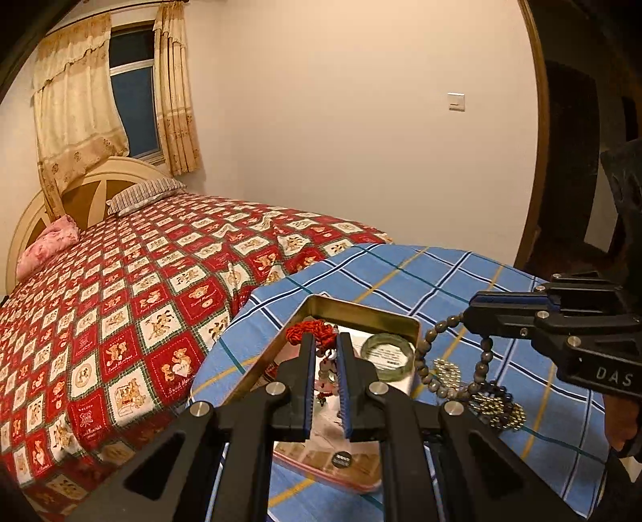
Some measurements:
camera depth of the red patterned cover at (120,301) (cm): 41
estimated depth of the blue plaid cloth at (421,273) (cm): 41
camera-to-open gold tin at (363,311) distance (cm): 30
pixel (386,419) camera depth (cm): 6
pixel (393,204) vs pixel (311,487) closest: pixel (311,487)
camera range to pixel (498,268) (cm): 39
